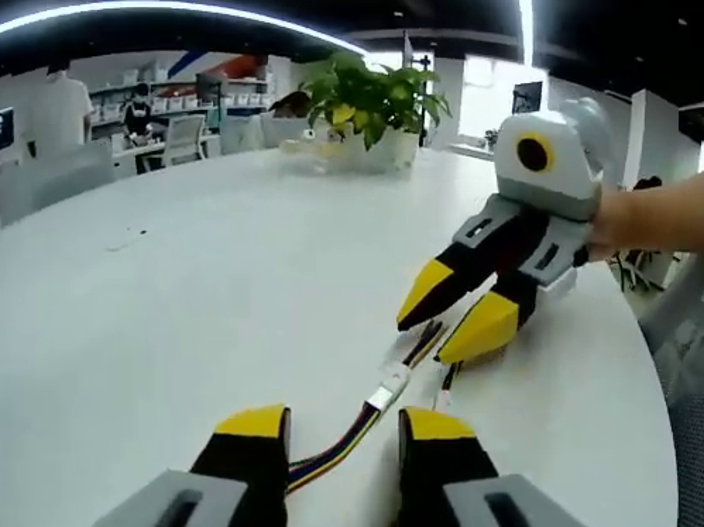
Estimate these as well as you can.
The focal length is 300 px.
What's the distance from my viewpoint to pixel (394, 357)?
Around 17.8 cm
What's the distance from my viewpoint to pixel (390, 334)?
Around 19.7 cm
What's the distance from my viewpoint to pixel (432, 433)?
Around 8.5 cm
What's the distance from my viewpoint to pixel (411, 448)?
Around 7.8 cm
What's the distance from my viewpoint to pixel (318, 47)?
Around 531.2 cm
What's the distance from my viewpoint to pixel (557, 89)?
Around 376.3 cm
